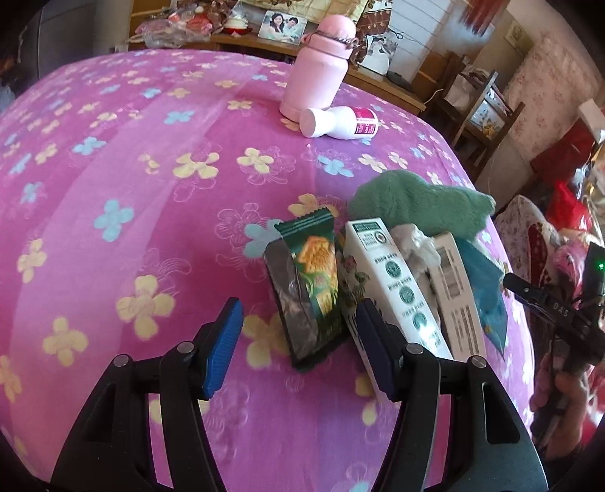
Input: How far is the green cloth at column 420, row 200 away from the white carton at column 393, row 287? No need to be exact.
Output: 8 centimetres
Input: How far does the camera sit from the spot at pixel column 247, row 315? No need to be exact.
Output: 14 centimetres
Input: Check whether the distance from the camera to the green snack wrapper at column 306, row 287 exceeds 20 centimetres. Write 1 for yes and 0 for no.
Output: 0
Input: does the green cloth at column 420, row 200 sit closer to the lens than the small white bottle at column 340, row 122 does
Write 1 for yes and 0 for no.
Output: 1
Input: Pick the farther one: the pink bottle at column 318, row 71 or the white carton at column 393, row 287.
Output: The pink bottle
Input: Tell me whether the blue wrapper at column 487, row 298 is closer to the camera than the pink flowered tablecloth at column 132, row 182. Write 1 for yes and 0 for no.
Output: 1
